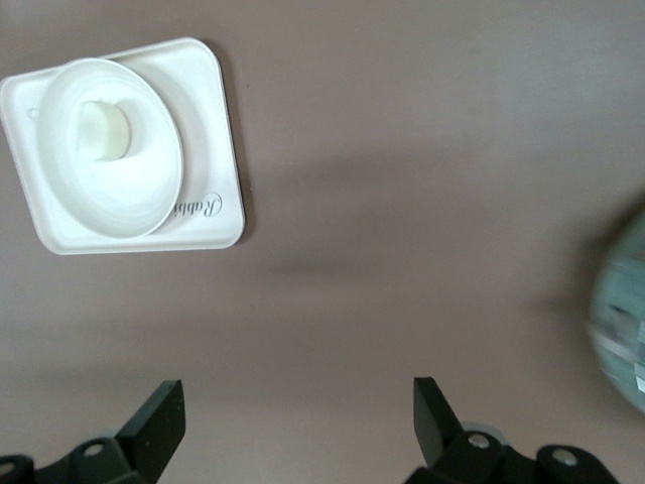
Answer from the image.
Were the bun at <105, 129> exchanged with an item placed at the very middle of the picture, in which direction, left or right, would the bun at <105, 129> be carried?
A. left B. right
Answer:
B.
In the camera's view, shifting the gripper which way, right or left, would widen the sideways gap to the bun at <105, 129>?
A. right B. left
Answer:
A.
